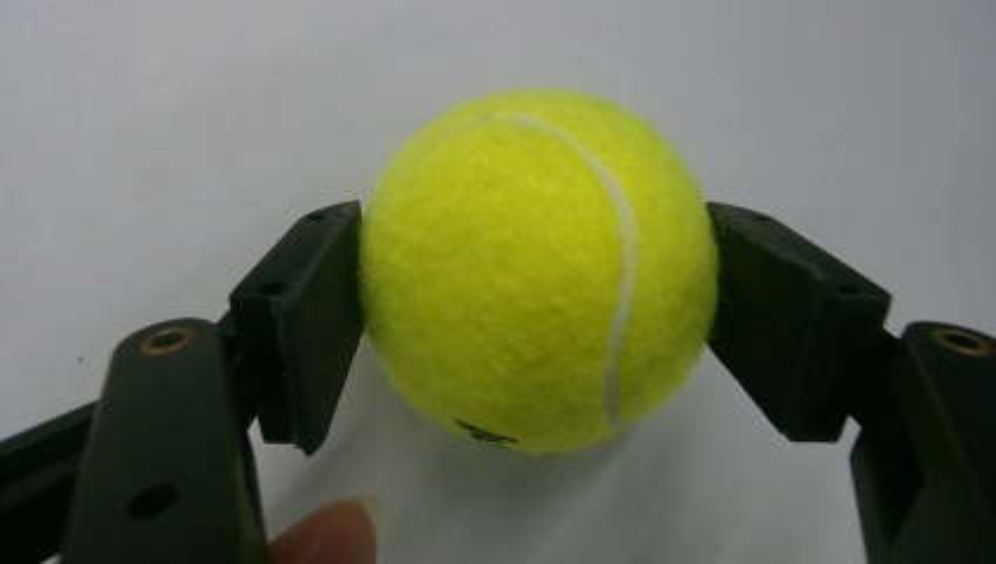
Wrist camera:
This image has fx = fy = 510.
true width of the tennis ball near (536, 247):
2.5 inches
